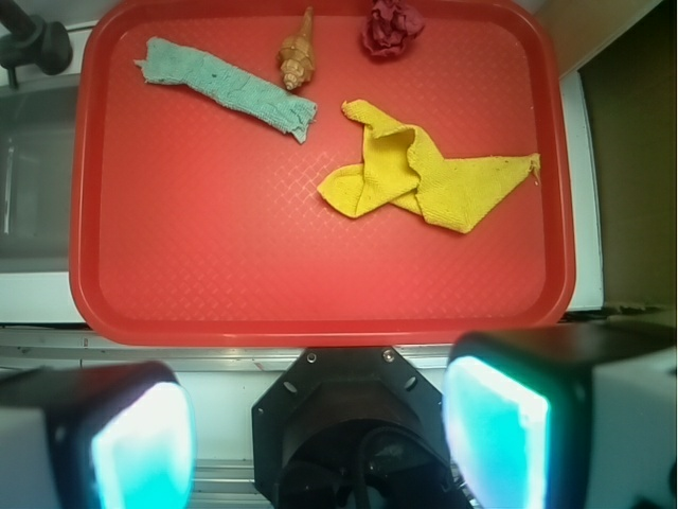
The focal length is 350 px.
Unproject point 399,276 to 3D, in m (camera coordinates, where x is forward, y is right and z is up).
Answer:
(0.277, 0.062, -0.013)

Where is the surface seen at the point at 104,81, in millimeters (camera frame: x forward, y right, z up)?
(284, -187, 153)

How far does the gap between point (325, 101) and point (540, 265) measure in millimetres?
223

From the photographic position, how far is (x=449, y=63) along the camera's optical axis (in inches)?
11.55

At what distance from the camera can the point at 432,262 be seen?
0.912ft

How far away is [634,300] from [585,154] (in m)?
0.133

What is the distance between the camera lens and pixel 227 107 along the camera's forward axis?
0.934 feet

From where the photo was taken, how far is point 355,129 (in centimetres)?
28.5

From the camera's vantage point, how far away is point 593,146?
29.7 centimetres

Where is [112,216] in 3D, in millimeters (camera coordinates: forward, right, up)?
(278, -170, 35)

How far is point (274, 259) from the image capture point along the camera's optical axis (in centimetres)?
27.7

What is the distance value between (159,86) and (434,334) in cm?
30.3

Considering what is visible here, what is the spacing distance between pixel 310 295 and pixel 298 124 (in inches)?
5.33

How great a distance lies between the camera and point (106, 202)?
27.9cm

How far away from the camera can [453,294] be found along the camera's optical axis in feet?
0.907

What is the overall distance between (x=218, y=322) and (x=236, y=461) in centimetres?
11.1

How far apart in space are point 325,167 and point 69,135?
8.77 inches

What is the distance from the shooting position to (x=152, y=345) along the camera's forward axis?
10.34 inches
